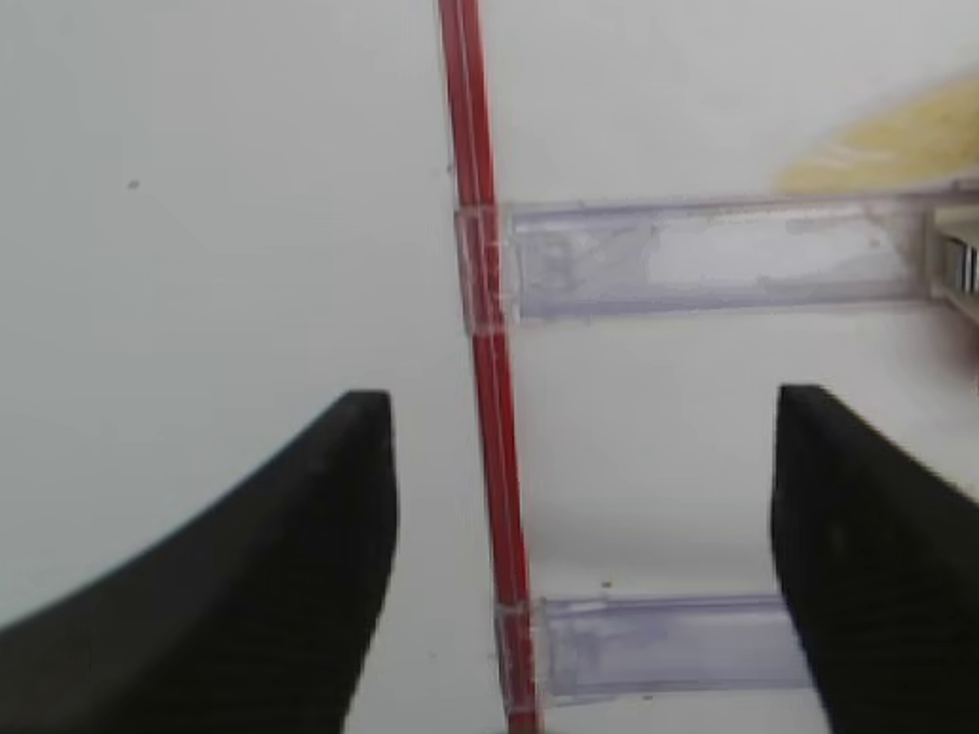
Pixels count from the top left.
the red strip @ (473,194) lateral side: Left.
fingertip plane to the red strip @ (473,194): 6.0 inches.
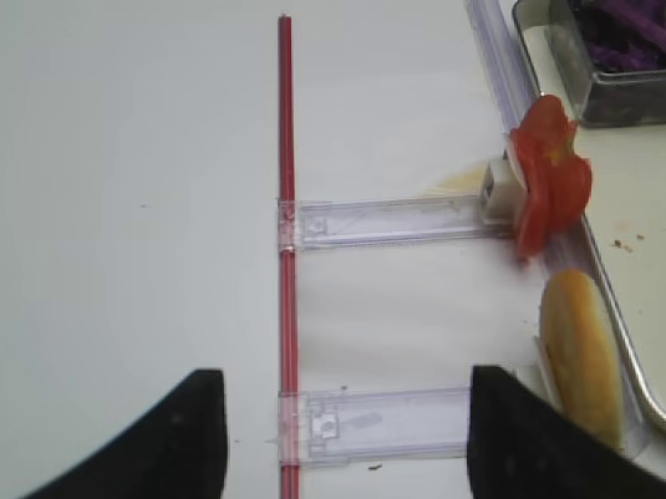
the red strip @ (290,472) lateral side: Left.
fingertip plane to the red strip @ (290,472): 6.2 inches.
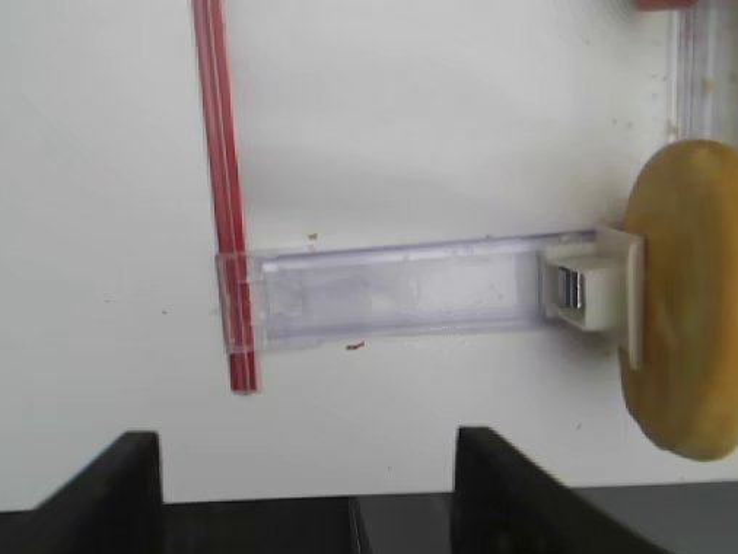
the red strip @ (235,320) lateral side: Left.
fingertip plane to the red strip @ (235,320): 6.1 inches.
